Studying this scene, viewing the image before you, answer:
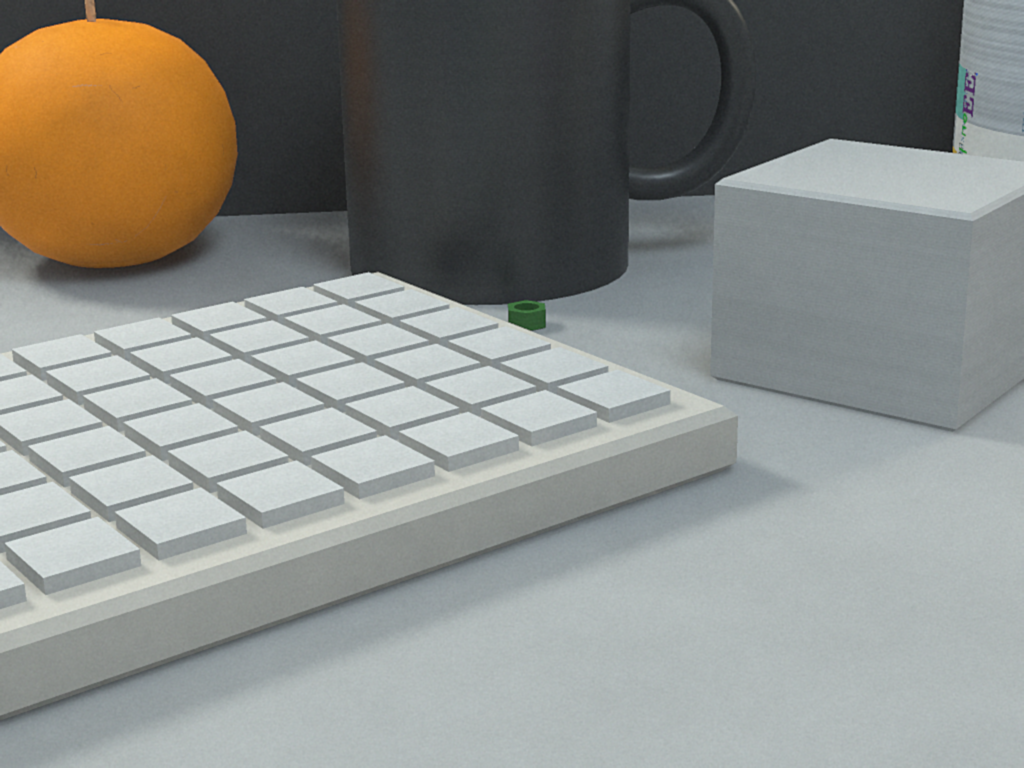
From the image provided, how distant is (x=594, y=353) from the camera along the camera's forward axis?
1.306 ft

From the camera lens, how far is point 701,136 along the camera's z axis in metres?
0.543

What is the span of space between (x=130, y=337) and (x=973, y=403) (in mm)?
184

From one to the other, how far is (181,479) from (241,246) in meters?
0.222

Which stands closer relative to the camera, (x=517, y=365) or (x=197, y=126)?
(x=517, y=365)

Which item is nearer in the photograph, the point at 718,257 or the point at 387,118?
the point at 718,257

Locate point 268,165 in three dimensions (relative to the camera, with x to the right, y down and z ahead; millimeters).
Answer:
(-79, -71, 531)

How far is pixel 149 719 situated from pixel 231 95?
12.39 inches

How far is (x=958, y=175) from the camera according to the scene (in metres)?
0.362

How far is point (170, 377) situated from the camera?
337 mm

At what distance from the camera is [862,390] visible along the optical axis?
0.355 metres

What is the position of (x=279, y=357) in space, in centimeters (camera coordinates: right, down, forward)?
(-4.9, -0.6, 34.7)

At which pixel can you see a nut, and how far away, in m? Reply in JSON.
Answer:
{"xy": [527, 315], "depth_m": 0.413}

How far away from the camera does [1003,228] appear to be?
0.343 meters

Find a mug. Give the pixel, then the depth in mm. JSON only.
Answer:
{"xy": [510, 140], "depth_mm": 423}

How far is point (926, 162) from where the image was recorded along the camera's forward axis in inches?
14.75

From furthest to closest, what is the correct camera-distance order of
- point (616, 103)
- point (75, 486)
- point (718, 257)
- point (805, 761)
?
1. point (616, 103)
2. point (718, 257)
3. point (75, 486)
4. point (805, 761)

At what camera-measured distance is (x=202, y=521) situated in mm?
269

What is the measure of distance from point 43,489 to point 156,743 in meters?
0.064
